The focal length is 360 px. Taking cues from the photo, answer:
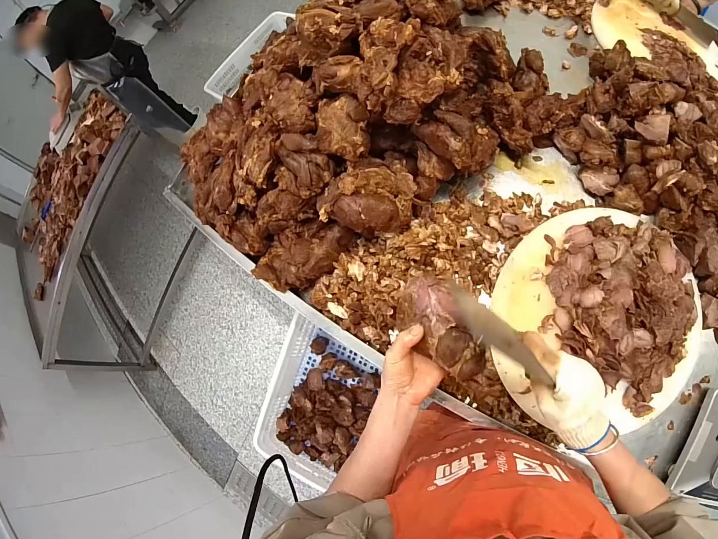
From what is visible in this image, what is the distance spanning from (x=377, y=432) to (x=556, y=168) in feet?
1.986

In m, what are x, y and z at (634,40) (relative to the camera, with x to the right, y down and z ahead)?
(0.673, -0.611, 0.576)

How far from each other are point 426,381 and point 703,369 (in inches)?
23.31

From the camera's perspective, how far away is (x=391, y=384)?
0.405 metres

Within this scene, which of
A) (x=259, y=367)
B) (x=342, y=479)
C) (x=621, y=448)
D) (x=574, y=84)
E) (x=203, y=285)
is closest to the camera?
(x=621, y=448)

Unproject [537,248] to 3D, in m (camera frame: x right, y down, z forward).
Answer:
(0.319, -0.037, 0.584)

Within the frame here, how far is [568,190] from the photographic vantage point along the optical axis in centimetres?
61.2

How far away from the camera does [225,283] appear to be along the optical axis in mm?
1856

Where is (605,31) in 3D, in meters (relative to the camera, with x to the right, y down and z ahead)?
(0.609, -0.644, 0.620)

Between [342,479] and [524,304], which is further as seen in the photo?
[524,304]

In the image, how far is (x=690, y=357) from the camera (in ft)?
1.437

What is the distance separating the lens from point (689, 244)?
45.4cm

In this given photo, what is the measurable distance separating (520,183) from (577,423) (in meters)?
0.501

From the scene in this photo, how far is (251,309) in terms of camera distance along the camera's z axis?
1734 mm

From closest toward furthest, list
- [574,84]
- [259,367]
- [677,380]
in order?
[677,380] → [574,84] → [259,367]

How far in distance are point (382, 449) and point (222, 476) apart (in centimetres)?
170.7

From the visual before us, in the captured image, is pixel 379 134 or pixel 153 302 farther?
pixel 153 302

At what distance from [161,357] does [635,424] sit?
2243 mm

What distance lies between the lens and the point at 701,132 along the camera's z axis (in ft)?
1.325

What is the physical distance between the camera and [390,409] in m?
0.409

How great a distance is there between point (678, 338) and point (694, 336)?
8.2 centimetres

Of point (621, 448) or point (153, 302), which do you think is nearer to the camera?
point (621, 448)

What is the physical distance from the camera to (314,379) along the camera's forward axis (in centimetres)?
124.3
